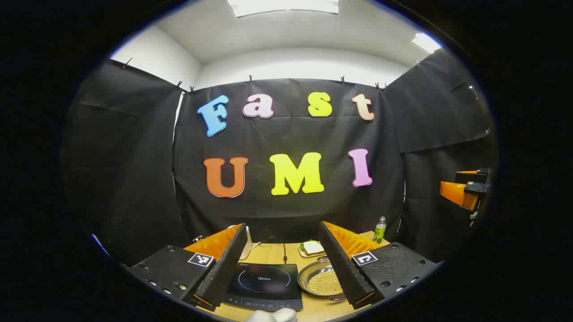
- Which is closer: the spot at pixel 237,102, the spot at pixel 177,184?
- It's the spot at pixel 177,184.
- Which is closer: the spot at pixel 338,194, the spot at pixel 314,266?
- It's the spot at pixel 314,266.
- Which is closer: the spot at pixel 203,158, the spot at pixel 334,71?
- It's the spot at pixel 203,158.
- depth from camera for the spot at pixel 215,222
- It's about 803 millimetres away.
